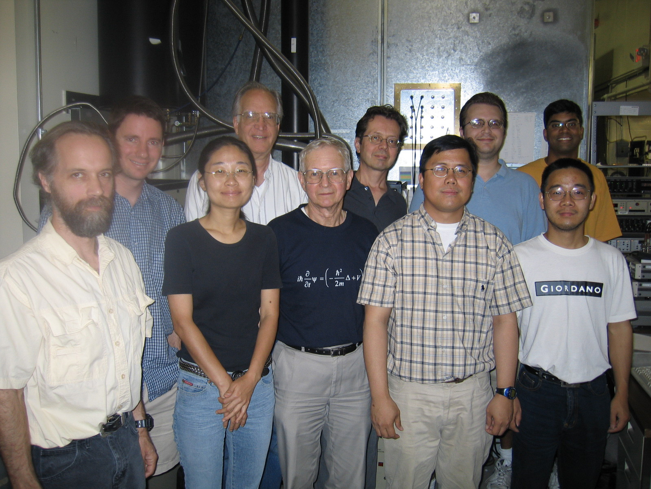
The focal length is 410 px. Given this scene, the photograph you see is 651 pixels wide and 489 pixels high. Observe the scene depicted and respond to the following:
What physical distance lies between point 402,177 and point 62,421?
9.45 feet

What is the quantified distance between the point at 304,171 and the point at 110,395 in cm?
107

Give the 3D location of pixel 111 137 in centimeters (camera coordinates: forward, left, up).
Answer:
(159, 83, 41)

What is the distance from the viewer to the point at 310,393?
1.64 m

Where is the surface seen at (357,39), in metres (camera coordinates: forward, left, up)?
(3.30, -0.25, 1.65)

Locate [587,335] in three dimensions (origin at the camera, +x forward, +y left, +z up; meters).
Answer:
(1.65, -1.06, -0.36)

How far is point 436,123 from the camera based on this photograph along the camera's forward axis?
11.0ft

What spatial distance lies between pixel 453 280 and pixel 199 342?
3.10ft

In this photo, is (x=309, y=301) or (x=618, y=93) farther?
(x=618, y=93)

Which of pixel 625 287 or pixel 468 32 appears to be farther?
pixel 468 32

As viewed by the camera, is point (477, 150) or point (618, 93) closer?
point (477, 150)

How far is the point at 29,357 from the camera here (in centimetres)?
106

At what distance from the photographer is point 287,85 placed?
3.02 metres

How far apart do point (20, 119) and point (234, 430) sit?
172cm

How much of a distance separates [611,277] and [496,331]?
568mm

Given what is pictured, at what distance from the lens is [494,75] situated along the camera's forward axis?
323cm

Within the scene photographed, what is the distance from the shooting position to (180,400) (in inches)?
58.2

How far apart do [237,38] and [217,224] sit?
8.46 feet

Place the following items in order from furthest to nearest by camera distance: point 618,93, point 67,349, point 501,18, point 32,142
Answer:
1. point 618,93
2. point 501,18
3. point 32,142
4. point 67,349

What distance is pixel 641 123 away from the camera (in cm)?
498

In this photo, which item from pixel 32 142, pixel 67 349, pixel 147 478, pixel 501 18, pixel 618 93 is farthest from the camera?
pixel 618 93

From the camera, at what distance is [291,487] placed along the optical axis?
5.49ft

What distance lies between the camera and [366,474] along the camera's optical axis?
6.82 ft
